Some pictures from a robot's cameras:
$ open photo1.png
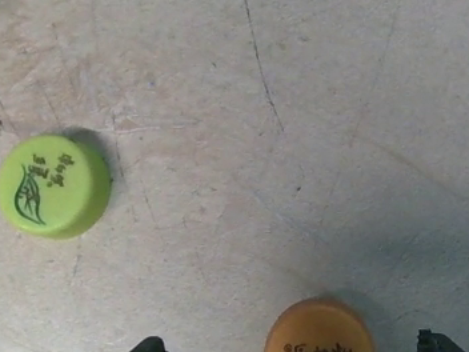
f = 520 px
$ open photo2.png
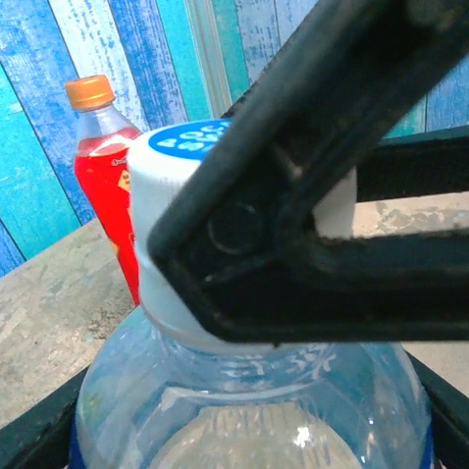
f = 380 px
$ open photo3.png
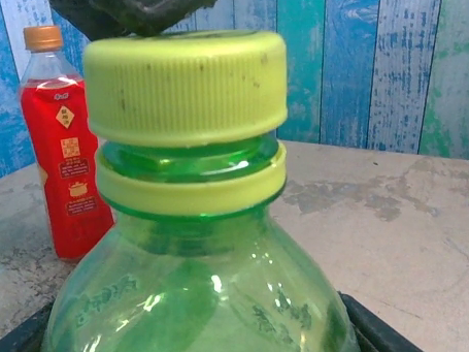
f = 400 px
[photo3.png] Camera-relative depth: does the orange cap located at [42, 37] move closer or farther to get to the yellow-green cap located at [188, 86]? closer
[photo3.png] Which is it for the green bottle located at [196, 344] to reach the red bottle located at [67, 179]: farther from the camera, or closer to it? farther
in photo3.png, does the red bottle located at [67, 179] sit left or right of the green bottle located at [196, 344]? left
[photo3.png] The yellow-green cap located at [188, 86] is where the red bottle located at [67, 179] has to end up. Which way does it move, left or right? right
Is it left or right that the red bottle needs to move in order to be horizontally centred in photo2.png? right
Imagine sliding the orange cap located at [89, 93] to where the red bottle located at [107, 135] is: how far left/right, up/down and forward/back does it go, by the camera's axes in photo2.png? 0.3 inches right, 1.0 inches down, 0.5 inches forward
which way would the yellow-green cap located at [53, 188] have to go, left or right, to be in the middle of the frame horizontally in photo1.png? right
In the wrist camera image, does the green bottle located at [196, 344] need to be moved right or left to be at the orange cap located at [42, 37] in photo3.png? left
